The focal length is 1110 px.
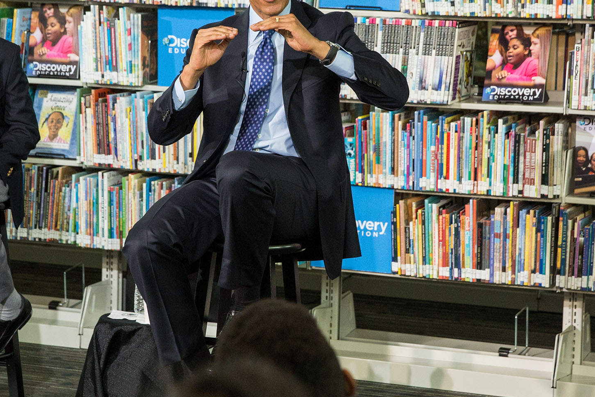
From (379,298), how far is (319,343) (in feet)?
13.6

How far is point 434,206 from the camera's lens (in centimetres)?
433

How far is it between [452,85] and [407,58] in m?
0.21

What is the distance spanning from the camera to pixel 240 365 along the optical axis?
3.13 feet

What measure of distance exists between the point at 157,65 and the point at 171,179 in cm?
48

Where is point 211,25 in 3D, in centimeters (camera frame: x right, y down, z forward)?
(-27, -55, 352)

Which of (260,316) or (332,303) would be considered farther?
(332,303)

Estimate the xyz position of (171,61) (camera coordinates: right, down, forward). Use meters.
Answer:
(-0.52, -0.56, 4.54)

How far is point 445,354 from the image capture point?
171 inches

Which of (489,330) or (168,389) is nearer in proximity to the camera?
(168,389)

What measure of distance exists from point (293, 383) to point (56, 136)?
396cm

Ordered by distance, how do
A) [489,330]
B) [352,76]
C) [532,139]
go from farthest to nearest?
1. [489,330]
2. [532,139]
3. [352,76]

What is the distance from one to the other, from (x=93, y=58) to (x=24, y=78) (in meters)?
0.80

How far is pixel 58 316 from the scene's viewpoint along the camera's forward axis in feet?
15.6

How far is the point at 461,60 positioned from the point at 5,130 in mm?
1692

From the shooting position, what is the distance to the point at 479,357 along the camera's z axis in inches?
170

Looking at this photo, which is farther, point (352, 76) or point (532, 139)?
point (532, 139)

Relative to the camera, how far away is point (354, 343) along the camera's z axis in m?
4.49

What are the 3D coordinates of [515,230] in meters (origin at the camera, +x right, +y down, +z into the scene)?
(0.83, 0.12, 4.23)

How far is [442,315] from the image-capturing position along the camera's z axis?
5267 mm

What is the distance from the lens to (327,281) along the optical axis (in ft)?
15.0

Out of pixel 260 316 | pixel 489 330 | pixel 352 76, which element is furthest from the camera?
pixel 489 330

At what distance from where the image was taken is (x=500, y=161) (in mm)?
4201
